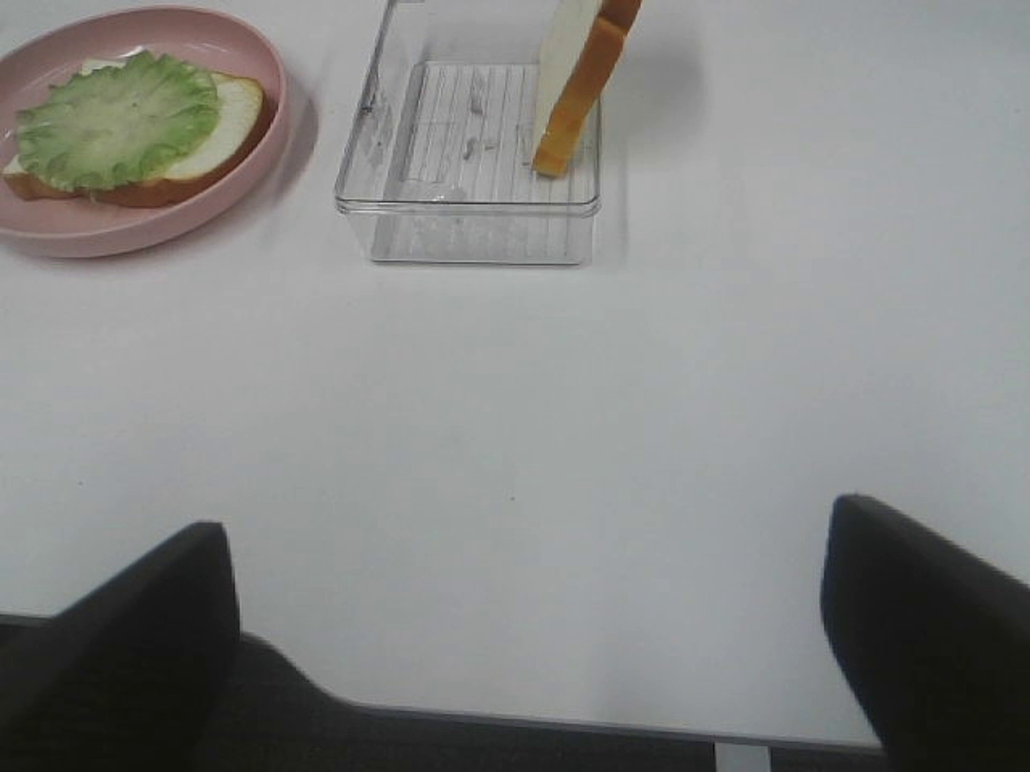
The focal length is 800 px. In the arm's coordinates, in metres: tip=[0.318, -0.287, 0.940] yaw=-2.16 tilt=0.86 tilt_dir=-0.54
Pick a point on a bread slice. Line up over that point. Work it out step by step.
Bread slice: at (245, 116)
Going straight down, the gripper lands at: (533, 702)
Error right in the picture ≈ -0.160 m
Error up in the picture ≈ 0.312 m
Picture right, in the arm's axes = (cos(yaw), sin(yaw)) = (cos(-2.16), sin(-2.16)) = (-0.556, -0.831)
Picture up, in the arm's axes = (-sin(yaw), cos(yaw)) = (0.831, -0.556)
Move = error right · picture right + error up · picture up = -0.160 · (-0.556, -0.831) + 0.312 · (0.831, -0.556) = (0.348, -0.041) m
Target = tip + move = (0.318, -0.287) + (0.348, -0.041) = (0.666, -0.328) m
Length of the move = √(0.348² + (-0.041)²) = 0.350 m
Lined up before the move (within 0.02 m)? 0.350 ≥ 0.02, so no
